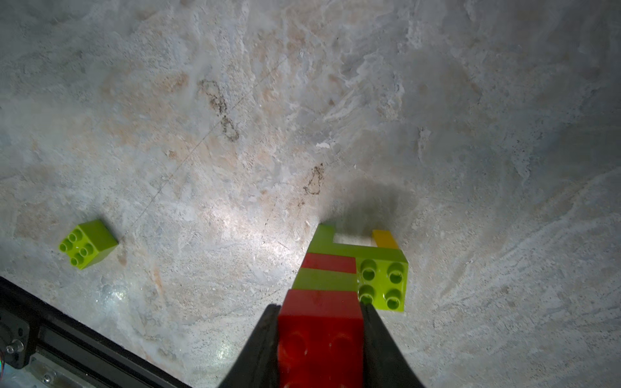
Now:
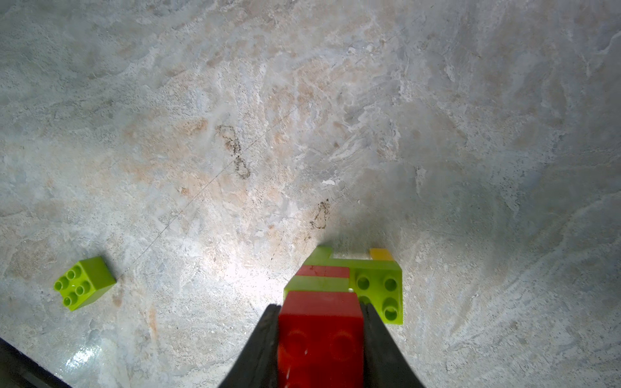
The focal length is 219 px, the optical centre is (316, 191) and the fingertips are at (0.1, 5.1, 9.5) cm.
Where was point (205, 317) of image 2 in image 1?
[205, 276]
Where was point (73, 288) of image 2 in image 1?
[77, 250]
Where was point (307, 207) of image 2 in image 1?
[300, 172]
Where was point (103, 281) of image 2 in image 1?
[104, 243]
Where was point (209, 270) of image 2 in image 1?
[205, 234]
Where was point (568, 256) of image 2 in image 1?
[574, 225]
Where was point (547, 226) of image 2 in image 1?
[557, 194]
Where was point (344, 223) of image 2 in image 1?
[339, 189]
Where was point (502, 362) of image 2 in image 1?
[488, 322]
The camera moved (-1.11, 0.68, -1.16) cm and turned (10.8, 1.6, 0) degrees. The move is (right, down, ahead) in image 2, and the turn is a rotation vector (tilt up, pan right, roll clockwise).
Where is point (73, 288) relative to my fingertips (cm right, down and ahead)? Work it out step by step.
Same point in image 1: (77, 250)
Lens distortion: small
With the camera's turn undone = (77, 250) rotated by (-10.8, -1.6, 0) degrees = (44, 300)
Disparity in x = 44 - 73 = -29 px
Pixels from centre = 44 - 316 = -272 px
Depth = (focal length * move right - pixels from centre * move ahead) / disparity = (219 * (-1.11) - (-272) * (-1.16)) / (-29) = (-243.09 - 315.52) / (-29) = -558.61 / (-29) = 19.3 cm
Right of the camera: about -21.6 cm
Down from the camera: about 8.0 cm
From the fingertips = (right, down, depth) - fingertips = (-21.6, 8.0, 19.3) - (0.1, 5.1, 9.5) = (-21.7, 2.9, 9.8) cm
Is that point where the fingertips would close? no
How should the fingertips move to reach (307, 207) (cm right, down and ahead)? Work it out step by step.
Same point in image 1: (300, 172)
Lens distortion: small
With the camera's turn undone = (300, 172) rotated by (-10.8, -1.6, 0) degrees = (294, 213)
Disparity in x = 294 - 307 = -13 px
Pixels from centre = 294 - 316 = -22 px
Depth = (focal length * move right - pixels from centre * move ahead) / disparity = (219 * (-1.11) - (-22) * (-1.16)) / (-13) = (-243.09 - 25.52) / (-13) = -268.61 / (-13) = 20.7 cm
Right of the camera = (x - centre x) * depth / focal length = (307 - 316) * 20.7 / 219 = -0.9 cm
Down from the camera = (y - centre y) * depth / focal length = (207 - 191) * 20.7 / 219 = 1.5 cm
From the fingertips = (right, down, depth) - fingertips = (-0.9, 1.5, 20.7) - (0.1, 5.1, 9.5) = (-1.0, -3.6, 11.2) cm
Is that point where the fingertips would close? no
